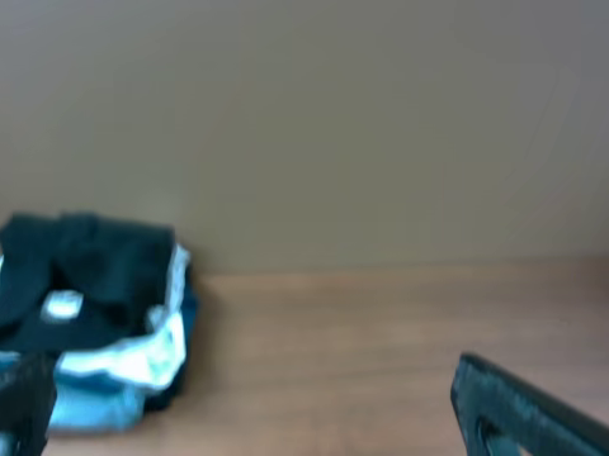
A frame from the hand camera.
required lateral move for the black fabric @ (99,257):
left
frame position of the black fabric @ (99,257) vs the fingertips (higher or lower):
higher
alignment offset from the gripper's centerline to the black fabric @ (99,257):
left: 0.173 m, then down: 0.154 m
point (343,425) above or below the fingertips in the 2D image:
below
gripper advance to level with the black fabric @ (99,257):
0.321 m
